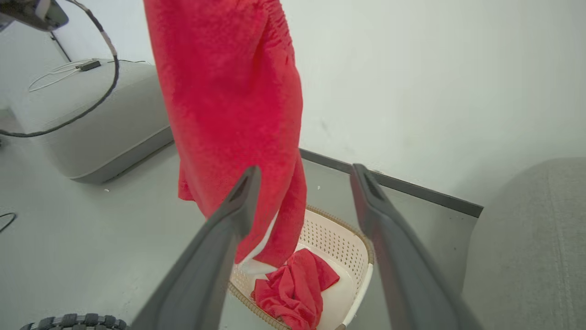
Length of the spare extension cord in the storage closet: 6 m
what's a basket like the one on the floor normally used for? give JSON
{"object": "basket", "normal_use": "holding or carrying things such as laundry"}
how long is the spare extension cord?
The spare extension cord is 6 m long.
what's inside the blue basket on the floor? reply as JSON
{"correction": "the basket is cream/off-white, not blue", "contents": "red cloth"}
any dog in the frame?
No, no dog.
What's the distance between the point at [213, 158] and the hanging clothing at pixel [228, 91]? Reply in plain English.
About 0.042m, straight-line.
